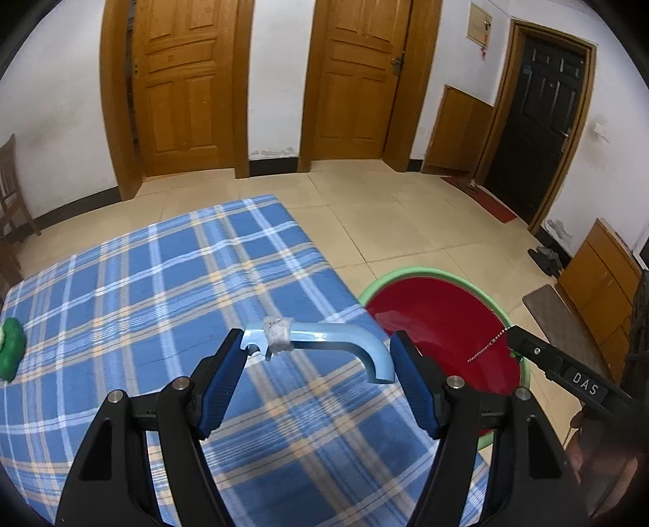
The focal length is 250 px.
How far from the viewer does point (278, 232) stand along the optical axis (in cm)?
31.6

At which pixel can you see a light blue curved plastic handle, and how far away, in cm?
(325, 341), 10.7 cm

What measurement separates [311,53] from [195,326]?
65.45 inches

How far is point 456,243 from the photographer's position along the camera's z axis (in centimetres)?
133.6

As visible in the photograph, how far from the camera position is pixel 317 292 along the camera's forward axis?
251 millimetres

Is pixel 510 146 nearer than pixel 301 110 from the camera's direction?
No

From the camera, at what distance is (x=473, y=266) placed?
119.5cm

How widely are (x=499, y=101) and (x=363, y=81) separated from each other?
4.724 feet

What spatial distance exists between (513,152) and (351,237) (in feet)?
6.888

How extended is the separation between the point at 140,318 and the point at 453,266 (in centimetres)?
130.7

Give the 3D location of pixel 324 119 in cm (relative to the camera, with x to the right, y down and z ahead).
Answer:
(2.0, -115.6, 169.9)

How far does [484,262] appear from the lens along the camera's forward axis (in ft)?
4.064

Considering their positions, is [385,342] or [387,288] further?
[387,288]

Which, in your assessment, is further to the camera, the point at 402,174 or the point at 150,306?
the point at 402,174

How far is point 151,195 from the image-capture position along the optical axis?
139.5cm

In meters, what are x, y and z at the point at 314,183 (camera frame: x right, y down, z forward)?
(-0.049, -0.582, 1.639)

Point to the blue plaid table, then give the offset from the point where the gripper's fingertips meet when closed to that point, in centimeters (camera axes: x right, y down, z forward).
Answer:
(162,292), offset (-17.0, -0.9, 9.7)

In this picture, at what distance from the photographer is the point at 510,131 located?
1680 millimetres

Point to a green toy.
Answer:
(10, 349)

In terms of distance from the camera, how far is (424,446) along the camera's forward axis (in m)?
0.146
